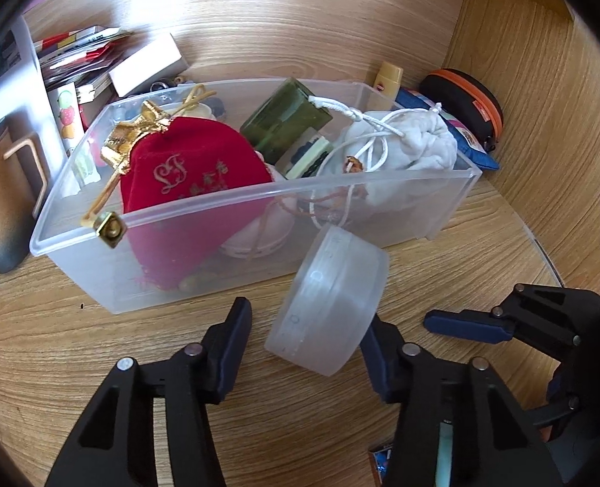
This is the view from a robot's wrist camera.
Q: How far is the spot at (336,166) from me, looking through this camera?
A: The camera sees the spot at (336,166) at a depth of 0.131 m.
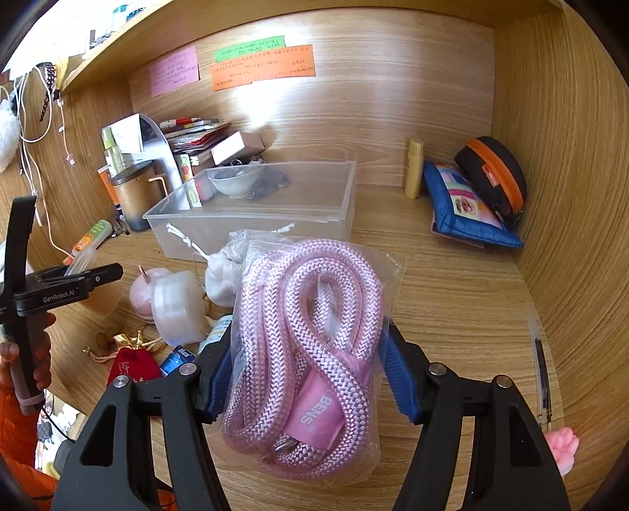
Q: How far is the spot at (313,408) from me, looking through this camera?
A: The camera sees the spot at (313,408) at a depth of 0.077 m.
